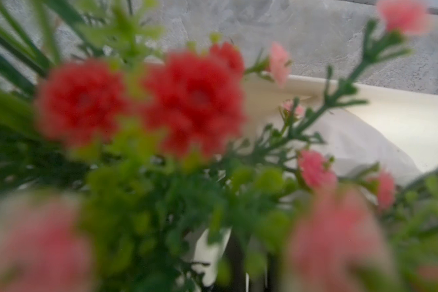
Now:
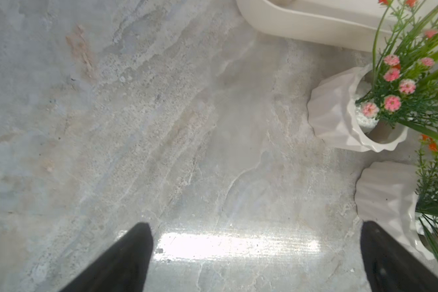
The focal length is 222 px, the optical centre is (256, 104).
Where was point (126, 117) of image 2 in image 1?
out of view
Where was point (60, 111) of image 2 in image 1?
out of view
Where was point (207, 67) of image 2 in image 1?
out of view
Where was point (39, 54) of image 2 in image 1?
out of view
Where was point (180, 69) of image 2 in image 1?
out of view
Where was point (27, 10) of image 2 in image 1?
out of view
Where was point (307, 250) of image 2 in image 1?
out of view
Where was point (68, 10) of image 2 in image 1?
out of view
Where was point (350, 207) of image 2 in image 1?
out of view
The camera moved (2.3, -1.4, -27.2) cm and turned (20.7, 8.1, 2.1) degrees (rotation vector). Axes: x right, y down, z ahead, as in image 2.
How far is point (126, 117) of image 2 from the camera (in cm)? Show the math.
In image 1: out of view, so can't triangulate
Depth ≈ 24.0 cm
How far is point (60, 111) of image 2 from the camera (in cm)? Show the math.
In image 1: out of view, so can't triangulate
Depth ≈ 22.6 cm
